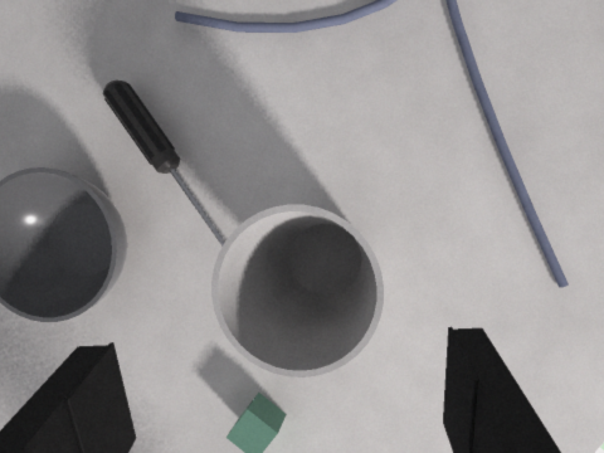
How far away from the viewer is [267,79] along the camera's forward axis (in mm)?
283

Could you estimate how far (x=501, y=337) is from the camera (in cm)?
26.6

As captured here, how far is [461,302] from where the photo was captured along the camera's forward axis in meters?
0.27

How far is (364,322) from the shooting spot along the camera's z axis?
0.19 meters

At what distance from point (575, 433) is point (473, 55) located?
0.25 metres

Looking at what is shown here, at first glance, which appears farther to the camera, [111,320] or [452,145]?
[111,320]

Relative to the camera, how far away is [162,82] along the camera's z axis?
0.30 meters

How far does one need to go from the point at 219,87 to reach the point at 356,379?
21.4cm

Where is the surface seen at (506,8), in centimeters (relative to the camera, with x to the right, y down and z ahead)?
(12.5, -13.3, 25.2)

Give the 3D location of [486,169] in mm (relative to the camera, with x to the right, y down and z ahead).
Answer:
(116, -36, 261)

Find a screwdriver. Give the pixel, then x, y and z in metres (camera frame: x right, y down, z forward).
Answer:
(150, 139), at (-0.095, -0.055, 0.283)

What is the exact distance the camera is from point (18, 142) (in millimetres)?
320

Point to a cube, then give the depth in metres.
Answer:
(257, 425), 0.276 metres

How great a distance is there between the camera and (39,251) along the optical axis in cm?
31.3

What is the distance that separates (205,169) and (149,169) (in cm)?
4.0

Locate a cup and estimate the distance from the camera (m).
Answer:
(297, 291), 0.273 m

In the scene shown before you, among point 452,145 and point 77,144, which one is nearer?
point 452,145

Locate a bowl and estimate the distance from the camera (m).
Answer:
(48, 244), 0.316 m

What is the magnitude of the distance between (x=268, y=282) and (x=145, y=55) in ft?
0.58

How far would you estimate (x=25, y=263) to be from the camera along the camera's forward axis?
0.31 m
